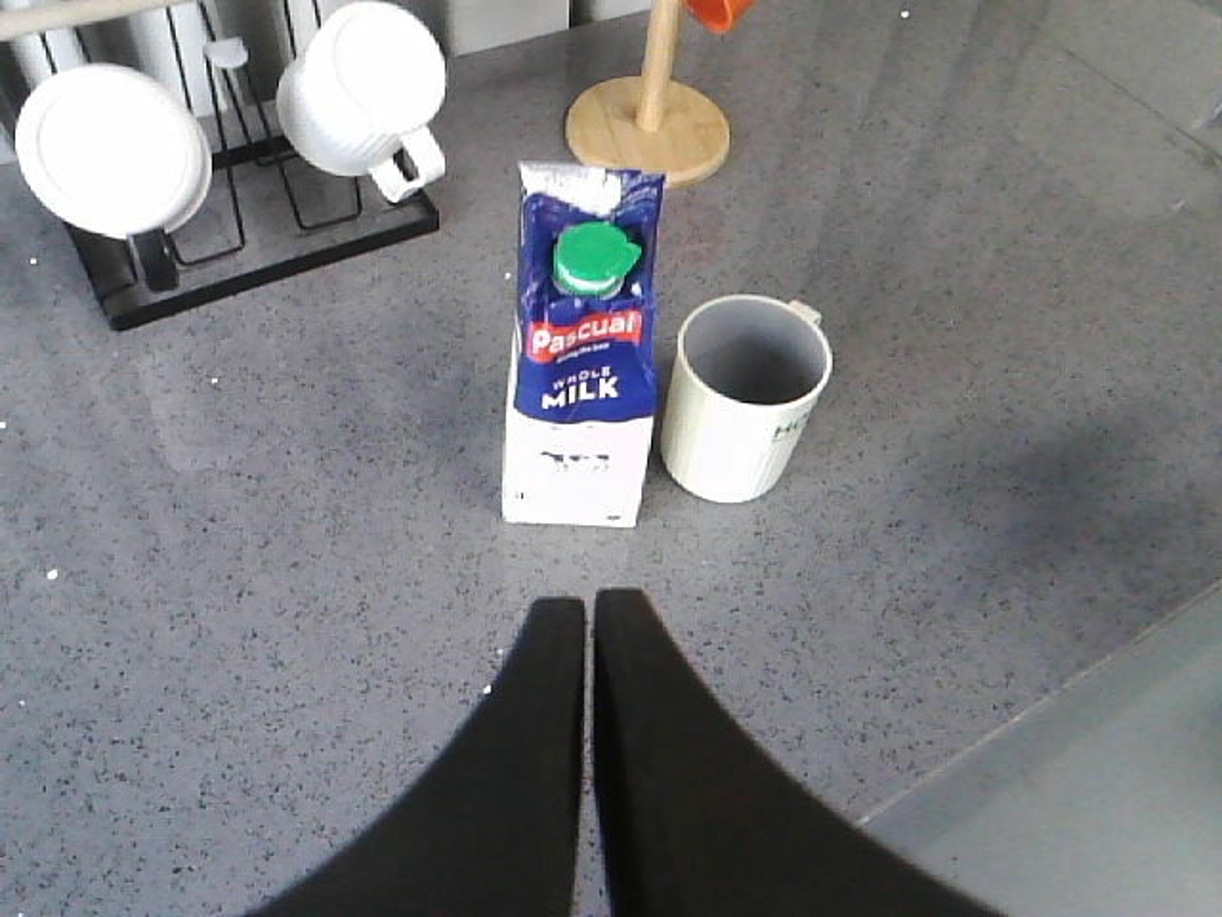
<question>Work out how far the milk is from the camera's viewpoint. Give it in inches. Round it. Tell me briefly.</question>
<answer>Measured from the camera, the milk is 16 in away.</answer>
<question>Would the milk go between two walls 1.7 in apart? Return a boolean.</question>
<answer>False</answer>
